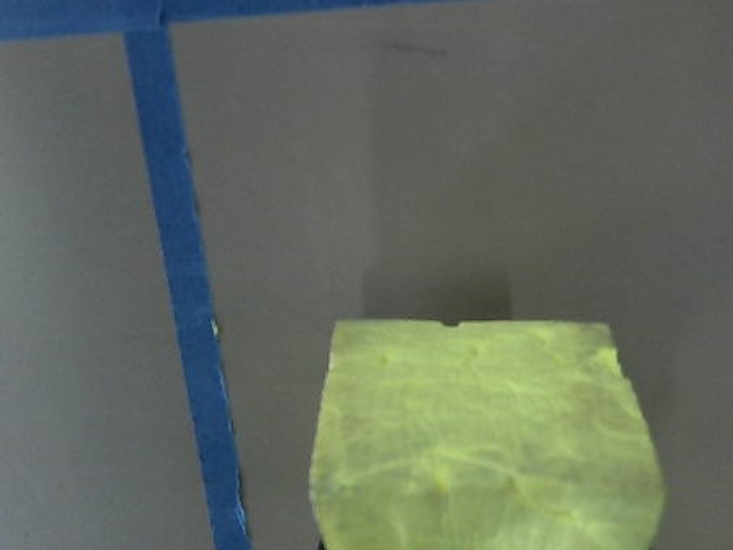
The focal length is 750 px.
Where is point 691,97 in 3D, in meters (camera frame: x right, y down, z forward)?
(0.076, -0.042, 0.171)

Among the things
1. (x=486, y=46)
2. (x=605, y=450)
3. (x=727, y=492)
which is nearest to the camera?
(x=605, y=450)

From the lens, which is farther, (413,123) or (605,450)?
(413,123)

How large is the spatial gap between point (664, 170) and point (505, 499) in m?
0.096

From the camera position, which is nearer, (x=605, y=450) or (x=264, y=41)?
(x=605, y=450)

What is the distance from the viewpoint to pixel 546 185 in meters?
0.178

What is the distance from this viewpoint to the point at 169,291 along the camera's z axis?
7.42 inches

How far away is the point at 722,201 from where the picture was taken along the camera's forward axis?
7.01 inches

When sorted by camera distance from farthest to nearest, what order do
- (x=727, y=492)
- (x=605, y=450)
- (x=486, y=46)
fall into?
(x=727, y=492), (x=486, y=46), (x=605, y=450)

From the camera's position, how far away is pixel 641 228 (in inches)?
7.11

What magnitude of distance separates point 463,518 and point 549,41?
10.7 centimetres

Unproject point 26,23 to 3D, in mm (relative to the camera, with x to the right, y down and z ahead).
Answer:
(-75, -56, 171)

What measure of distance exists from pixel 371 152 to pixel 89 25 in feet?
0.223

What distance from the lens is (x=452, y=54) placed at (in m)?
0.170

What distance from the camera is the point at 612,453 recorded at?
4.95 inches

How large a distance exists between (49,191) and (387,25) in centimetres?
8.8

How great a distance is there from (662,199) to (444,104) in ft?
0.192

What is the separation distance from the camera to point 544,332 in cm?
16.1

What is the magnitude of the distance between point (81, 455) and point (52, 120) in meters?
0.087

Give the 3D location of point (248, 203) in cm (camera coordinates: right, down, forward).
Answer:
(-2.8, -1.7, 18.1)

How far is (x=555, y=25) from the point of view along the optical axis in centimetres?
16.7

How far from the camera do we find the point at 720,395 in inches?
7.60

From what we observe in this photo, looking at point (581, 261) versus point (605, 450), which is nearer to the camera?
point (605, 450)
